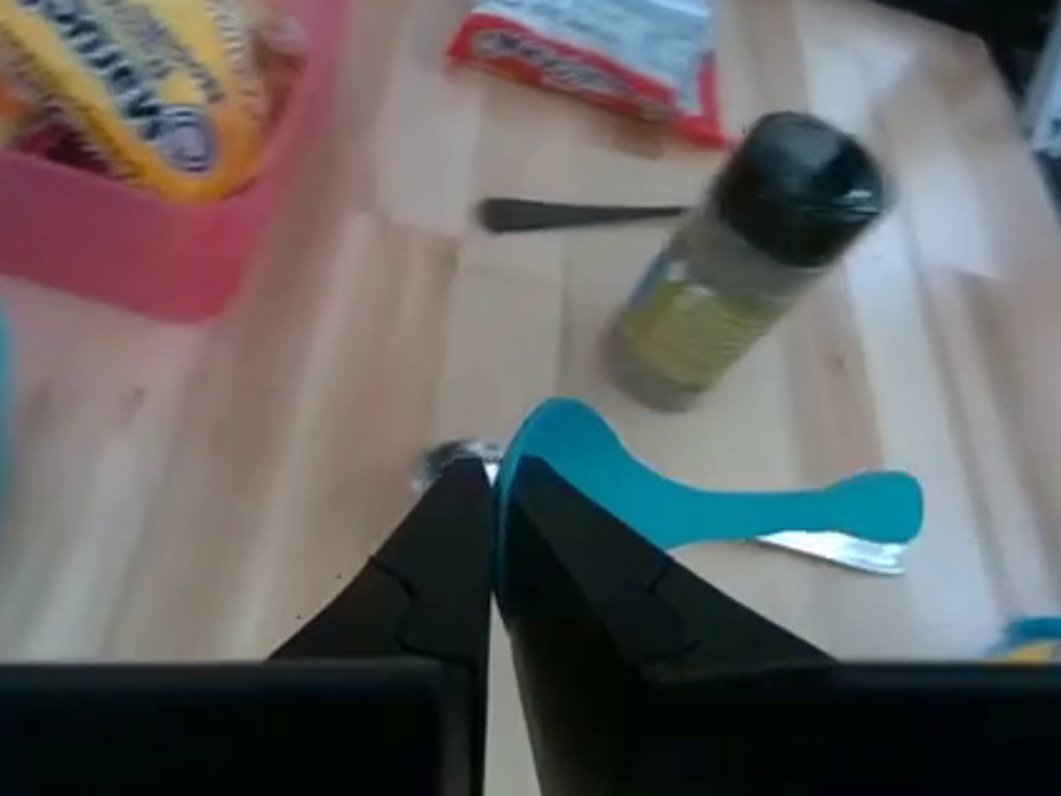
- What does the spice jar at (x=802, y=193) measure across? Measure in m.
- 0.040 m
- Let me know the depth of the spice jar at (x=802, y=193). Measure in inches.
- 8.7 in
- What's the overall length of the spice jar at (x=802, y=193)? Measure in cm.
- 10.8 cm
